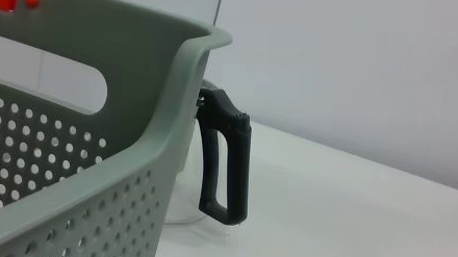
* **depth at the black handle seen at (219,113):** 49.0 cm
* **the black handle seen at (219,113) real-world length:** 10.5 cm
